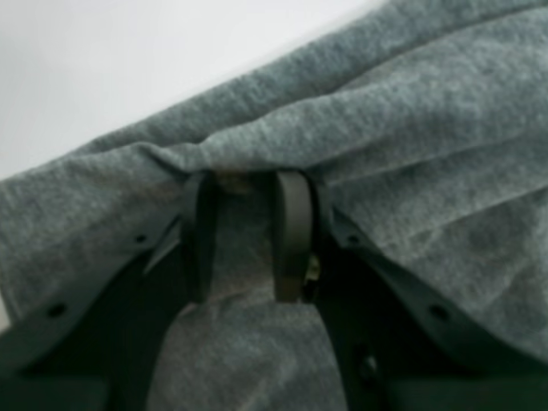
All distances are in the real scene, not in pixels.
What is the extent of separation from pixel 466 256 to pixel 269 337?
7.9 cm

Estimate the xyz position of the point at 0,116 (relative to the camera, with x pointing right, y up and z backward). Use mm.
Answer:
(-104, 34, -110)

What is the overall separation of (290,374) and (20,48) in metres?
0.156

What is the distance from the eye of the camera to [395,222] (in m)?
0.107

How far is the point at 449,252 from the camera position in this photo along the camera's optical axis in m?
0.117

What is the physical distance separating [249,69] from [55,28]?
0.068m

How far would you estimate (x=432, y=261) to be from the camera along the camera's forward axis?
11.6cm

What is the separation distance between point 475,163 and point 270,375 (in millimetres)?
105

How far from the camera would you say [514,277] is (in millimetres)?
120

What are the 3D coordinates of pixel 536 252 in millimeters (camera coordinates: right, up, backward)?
(94, -17, -116)

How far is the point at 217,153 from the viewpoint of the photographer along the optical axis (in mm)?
98

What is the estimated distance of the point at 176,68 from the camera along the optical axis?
103 mm

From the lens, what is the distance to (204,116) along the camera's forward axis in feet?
0.327

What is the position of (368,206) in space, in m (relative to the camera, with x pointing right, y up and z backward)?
(0.032, 0.000, -0.107)

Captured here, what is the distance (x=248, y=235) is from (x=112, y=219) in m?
0.048

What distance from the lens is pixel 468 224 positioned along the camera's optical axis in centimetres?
11.6

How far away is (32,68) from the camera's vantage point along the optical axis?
0.104 meters
